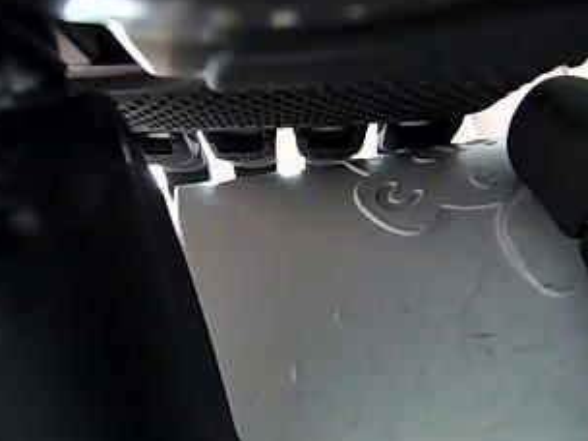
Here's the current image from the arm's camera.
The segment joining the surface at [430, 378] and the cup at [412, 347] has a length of 0.6 centimeters.
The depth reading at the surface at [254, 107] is 8.1 centimeters.
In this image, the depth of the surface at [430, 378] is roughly 9.3 centimeters.
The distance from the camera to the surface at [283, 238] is 10.1 centimeters.
